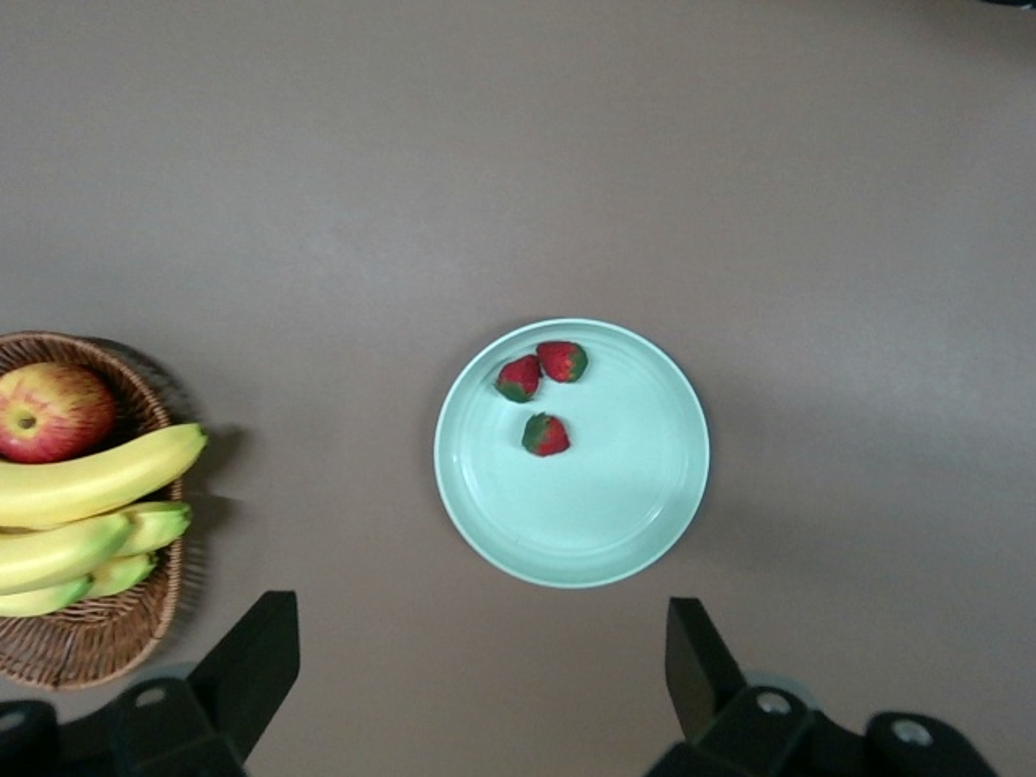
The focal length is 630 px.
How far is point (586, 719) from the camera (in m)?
0.50
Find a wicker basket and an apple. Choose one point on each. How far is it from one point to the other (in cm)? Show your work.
Wicker basket: pixel (81, 649), depth ~ 50.0 cm
Apple: pixel (52, 411), depth ~ 42.5 cm
Offset in the image plane ~ 19.7 cm
Depth offset = 50.0 - 42.5 = 7.5 cm
Distance = sqrt(offset in the image plane**2 + depth offset**2) = sqrt(19.7**2 + 7.5**2) = 21.1 cm
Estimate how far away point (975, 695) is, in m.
0.48
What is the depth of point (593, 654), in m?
0.50
